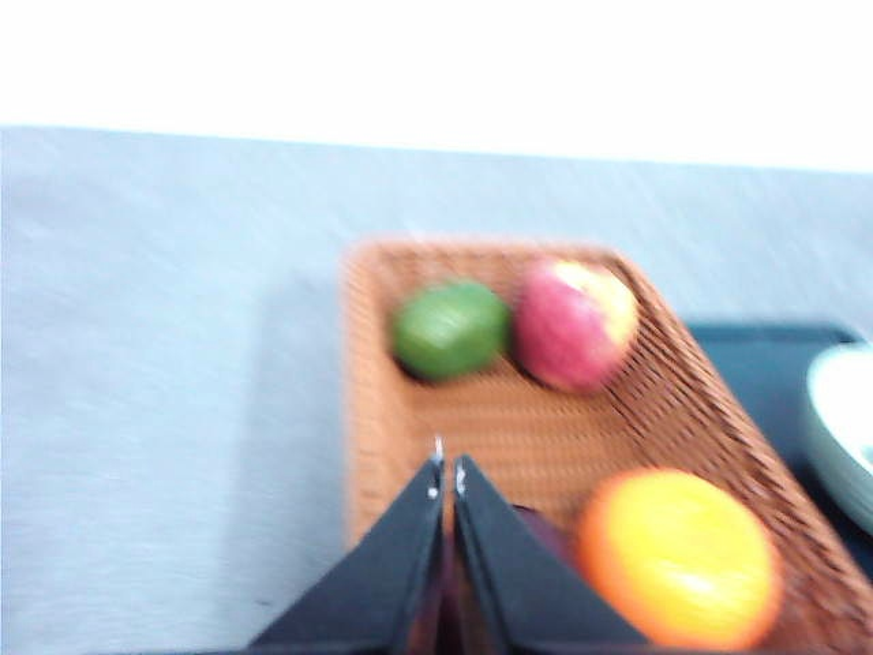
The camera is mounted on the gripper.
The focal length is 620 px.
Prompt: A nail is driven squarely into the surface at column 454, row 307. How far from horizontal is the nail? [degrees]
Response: 70 deg

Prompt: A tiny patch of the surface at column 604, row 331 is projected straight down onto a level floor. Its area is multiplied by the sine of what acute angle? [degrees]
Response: 29 deg

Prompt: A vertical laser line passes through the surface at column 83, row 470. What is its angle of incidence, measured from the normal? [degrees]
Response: 0 deg

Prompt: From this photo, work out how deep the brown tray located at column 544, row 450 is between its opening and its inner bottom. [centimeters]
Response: 5.4 cm

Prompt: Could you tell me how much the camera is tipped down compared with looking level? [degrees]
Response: 38 deg

